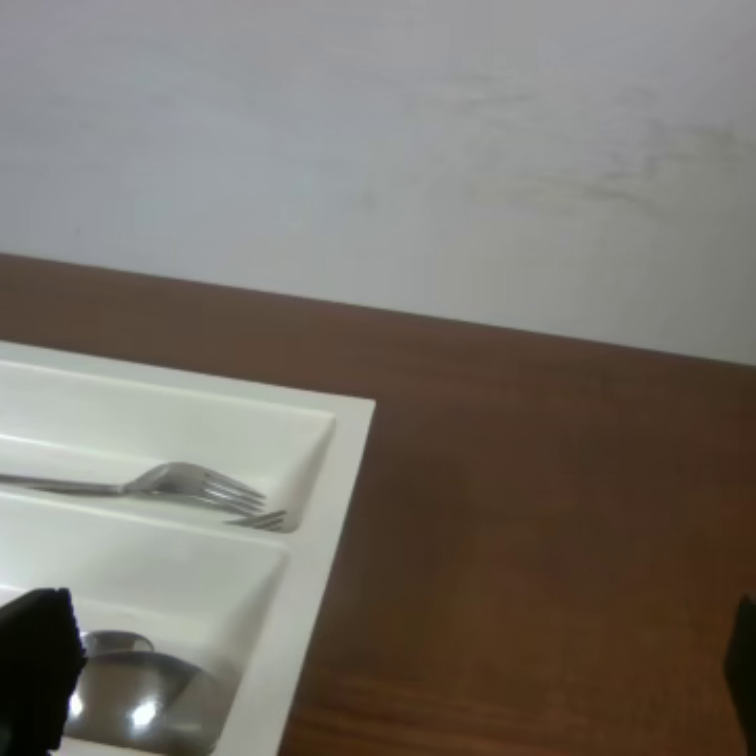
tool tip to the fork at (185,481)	29.1 cm
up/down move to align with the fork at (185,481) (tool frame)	down: 13.1 cm
